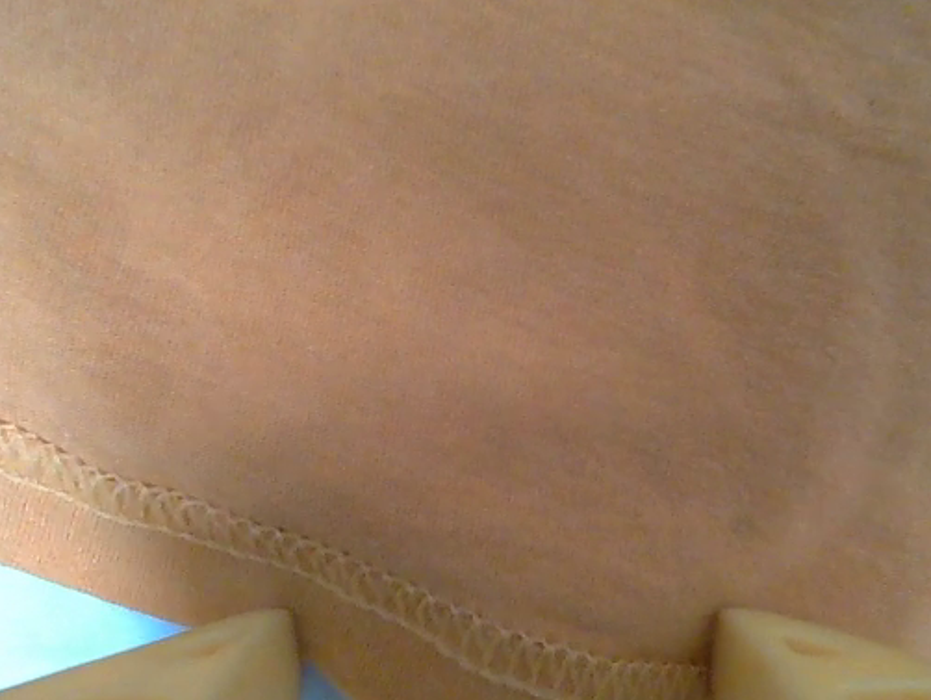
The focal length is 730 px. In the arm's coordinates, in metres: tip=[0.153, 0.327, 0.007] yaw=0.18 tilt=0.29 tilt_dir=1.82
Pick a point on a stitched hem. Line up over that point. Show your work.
Stitched hem: at (557, 673)
Spot straight below the gripper: (506, 645)
Offset right in the image ~ 0.007 m
Offset up in the image ~ -0.002 m
Image right, in the arm's axes = (cos(yaw), sin(yaw)) = (cos(0.18), sin(0.18)) = (0.984, 0.179)
Image up, in the arm's axes = (-sin(yaw), cos(yaw)) = (-0.179, 0.984)
Move = offset right * image right + offset up * image up = 0.007 * (0.984, 0.179) + (-0.002) * (-0.179, 0.984) = (0.007, -0.001) m
Goal = tip + move = (0.153, 0.327) + (0.007, -0.001) = (0.160, 0.326) m
Distance to move = sqrt(0.007**2 + (-0.001)**2) = 0.007 m
Lined up before moving (within 0.02 m)? 0.007 < 0.02, so yes
